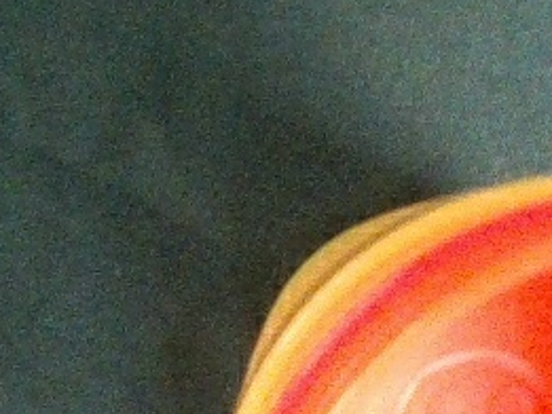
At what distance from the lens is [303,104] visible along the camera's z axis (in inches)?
8.32

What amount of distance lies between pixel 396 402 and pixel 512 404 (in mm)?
17

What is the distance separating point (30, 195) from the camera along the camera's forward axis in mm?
208

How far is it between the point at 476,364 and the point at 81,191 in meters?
0.067

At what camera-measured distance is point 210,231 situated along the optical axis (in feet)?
0.693

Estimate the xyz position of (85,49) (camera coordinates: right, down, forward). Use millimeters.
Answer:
(-31, -26, 208)

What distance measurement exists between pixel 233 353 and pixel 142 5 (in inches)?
2.33

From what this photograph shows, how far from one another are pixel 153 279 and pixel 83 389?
21 mm

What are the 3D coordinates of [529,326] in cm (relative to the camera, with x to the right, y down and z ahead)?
(3.7, 1.7, 19.8)

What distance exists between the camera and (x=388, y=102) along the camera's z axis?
0.697 ft

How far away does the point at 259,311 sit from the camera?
0.698ft

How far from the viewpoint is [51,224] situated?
209 millimetres

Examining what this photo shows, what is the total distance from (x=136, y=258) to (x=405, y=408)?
0.048m

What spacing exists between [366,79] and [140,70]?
37mm

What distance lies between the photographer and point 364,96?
212mm

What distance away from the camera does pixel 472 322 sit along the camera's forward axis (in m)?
0.198

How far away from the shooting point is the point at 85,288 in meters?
0.210

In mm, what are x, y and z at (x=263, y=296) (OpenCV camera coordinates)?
(-2, 15, 213)
